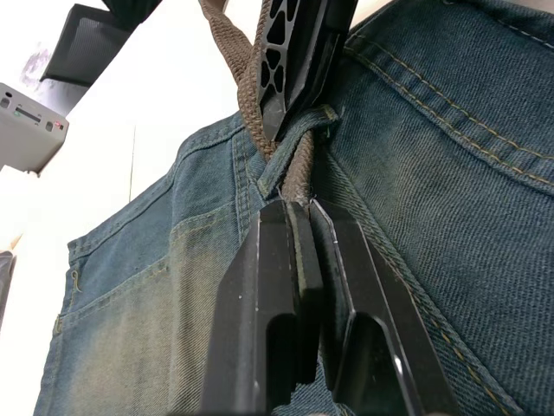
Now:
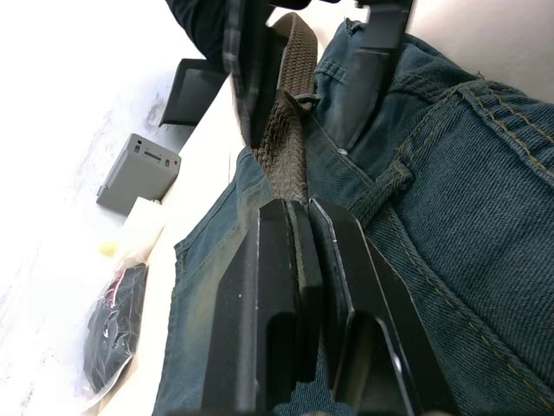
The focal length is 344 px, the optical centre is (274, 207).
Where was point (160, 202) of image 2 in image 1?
[37, 175]
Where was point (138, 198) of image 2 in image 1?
[6, 167]
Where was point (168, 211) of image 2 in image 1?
[48, 188]
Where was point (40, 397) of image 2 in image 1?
out of view
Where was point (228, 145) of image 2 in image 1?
[134, 110]
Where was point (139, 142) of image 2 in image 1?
[9, 95]
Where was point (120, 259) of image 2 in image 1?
out of view
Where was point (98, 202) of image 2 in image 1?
out of view
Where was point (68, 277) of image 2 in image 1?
out of view
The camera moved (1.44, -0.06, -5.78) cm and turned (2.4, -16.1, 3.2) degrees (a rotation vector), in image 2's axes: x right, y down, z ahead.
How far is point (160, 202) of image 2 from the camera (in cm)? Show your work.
Match in image 1: (37, 175)
Lens distortion: small
With the camera's turn undone = (37, 175) rotated by (-2.4, 16.1, -3.2) degrees = (159, 202)
Shift in x = 159 - 160 = -1 px, too small to triangulate
Depth by eye ≈ 72.7 cm
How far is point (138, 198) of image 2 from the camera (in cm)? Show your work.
Match in image 1: (6, 167)
Lens distortion: small
With the camera's turn undone = (6, 167) rotated by (-2.4, 16.1, -3.2) degrees = (136, 197)
Shift in x = 136 - 138 = -2 px, too small to triangulate
Depth by eye ≈ 67.4 cm
